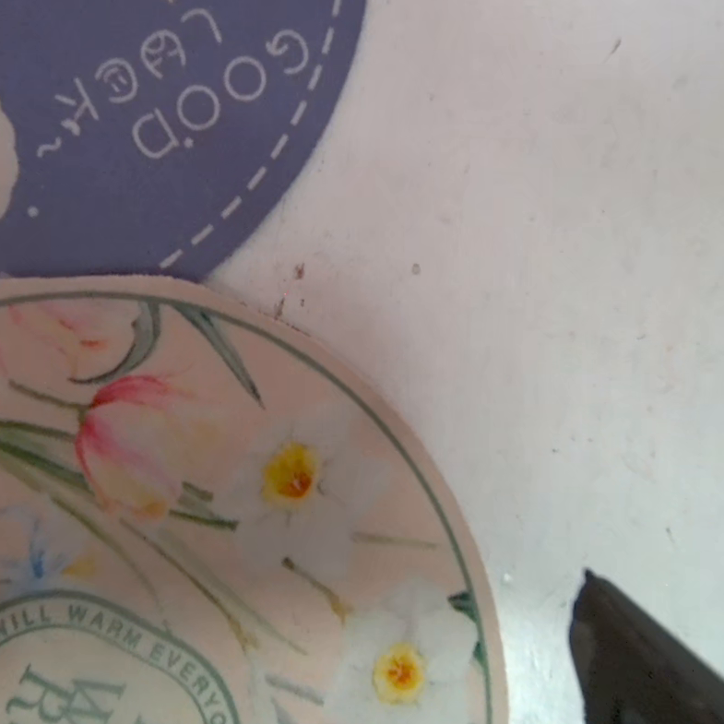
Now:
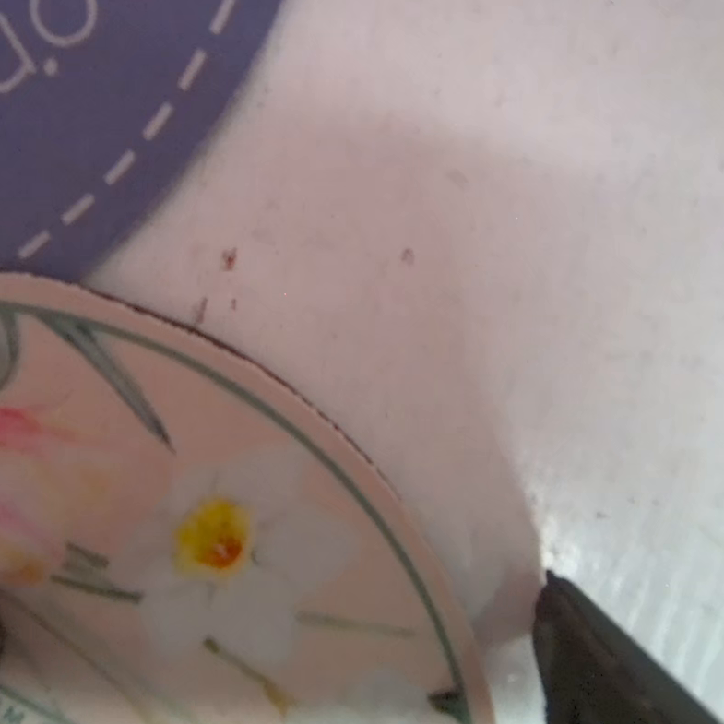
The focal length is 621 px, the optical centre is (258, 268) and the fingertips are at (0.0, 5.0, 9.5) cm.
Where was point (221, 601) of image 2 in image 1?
[295, 525]
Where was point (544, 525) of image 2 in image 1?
[517, 459]
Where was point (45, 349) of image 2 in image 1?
[178, 330]
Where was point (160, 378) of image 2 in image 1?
[256, 351]
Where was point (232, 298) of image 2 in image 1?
[302, 298]
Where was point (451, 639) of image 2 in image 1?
[462, 549]
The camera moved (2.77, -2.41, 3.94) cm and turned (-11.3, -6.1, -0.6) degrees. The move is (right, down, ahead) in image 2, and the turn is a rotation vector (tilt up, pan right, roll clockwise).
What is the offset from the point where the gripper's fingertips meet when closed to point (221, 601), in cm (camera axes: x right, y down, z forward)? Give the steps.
Match in image 1: (295, 525)
Lens distortion: small
Corrected for the turn = (295, 525) rotated by (11.3, 6.1, 0.6) degrees = (356, 393)
Parallax in y = 393 - 601 = -208 px
Pixels from centre = 393 - 268 = 125 px
Depth = (focal length * move down - pixels from centre * move ahead) / parallax = (621 * (-2.41) - 125 * 3.94) / (-208) = (-1496.61 - 492.5) / (-208) = -1989.11 / (-208) = 9.6 cm
Right of the camera ≈ -0.6 cm
Down from the camera ≈ 4.8 cm
From the fingertips = (right, down, depth) - fingertips = (-0.6, 4.8, 9.6) - (0.0, 5.0, 9.5) = (-0.6, -0.2, 0.1) cm
Is that point where the fingertips would close? yes
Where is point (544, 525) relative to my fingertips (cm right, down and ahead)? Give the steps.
Match in image 1: (517, 459)
Lens distortion: small
Corrected for the turn = (517, 459) rotated by (11.3, 6.1, 0.6) degrees = (584, 340)
Parallax in y = 340 - 525 = -185 px
Pixels from centre = 340 - 268 = 72 px
Depth = (focal length * move down - pixels from centre * move ahead) / parallax = (621 * (-2.41) - 72 * 3.94) / (-185) = (-1496.61 - 283.68) / (-185) = -1780.29 / (-185) = 9.6 cm
Right of the camera ≈ 4.4 cm
Down from the camera ≈ 3.7 cm
From the fingertips = (right, down, depth) - fingertips = (4.4, 3.7, 9.6) - (0.0, 5.0, 9.5) = (4.4, -1.3, 0.1) cm
Is that point where the fingertips would close? maybe
